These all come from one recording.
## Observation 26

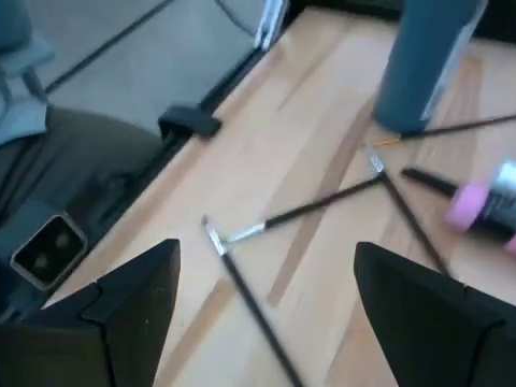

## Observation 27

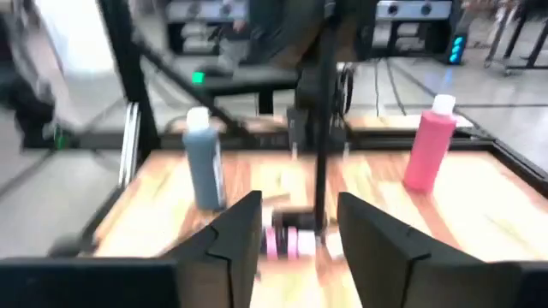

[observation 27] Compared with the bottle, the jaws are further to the left in the image.
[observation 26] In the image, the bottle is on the right.
